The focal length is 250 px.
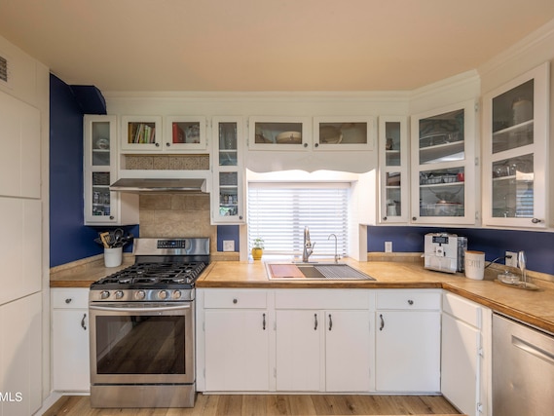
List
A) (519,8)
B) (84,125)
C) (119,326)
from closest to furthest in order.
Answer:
(519,8)
(119,326)
(84,125)

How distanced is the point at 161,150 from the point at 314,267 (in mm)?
1749

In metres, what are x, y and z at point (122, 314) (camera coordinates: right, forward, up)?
(-1.09, 1.71, -0.74)

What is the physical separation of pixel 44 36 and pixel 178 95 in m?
0.91

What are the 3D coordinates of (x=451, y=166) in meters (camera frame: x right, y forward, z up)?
(1.35, 2.06, 0.33)

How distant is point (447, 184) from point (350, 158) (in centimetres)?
78

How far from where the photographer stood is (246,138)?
2.23 metres

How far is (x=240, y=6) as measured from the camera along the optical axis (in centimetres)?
129

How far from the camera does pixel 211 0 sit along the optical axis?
1.24m

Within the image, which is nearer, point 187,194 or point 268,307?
point 268,307

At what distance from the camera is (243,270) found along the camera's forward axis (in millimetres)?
2182

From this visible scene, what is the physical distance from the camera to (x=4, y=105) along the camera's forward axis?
4.68 feet

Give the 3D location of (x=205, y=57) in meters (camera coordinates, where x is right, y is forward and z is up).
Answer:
(-0.49, 1.70, 1.02)

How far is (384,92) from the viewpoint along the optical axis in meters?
2.25

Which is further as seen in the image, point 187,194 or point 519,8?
point 187,194

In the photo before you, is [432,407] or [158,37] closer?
[158,37]

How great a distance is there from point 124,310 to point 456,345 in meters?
2.29

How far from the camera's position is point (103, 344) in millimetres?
1734

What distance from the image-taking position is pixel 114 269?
2196mm

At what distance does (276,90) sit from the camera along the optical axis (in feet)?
7.11

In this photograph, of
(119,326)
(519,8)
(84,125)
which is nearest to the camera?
(519,8)

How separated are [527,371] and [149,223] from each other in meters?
2.87

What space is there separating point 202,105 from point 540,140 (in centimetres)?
234
